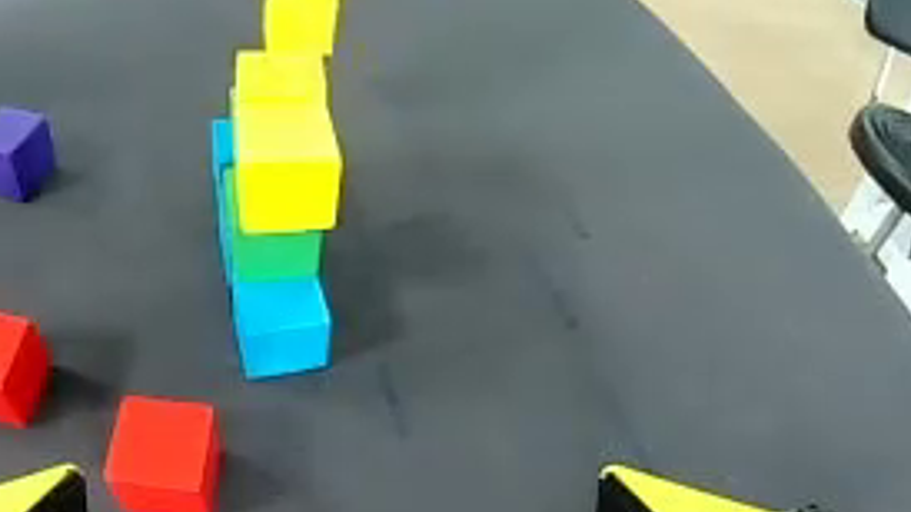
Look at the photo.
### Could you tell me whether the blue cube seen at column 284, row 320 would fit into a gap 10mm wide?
No

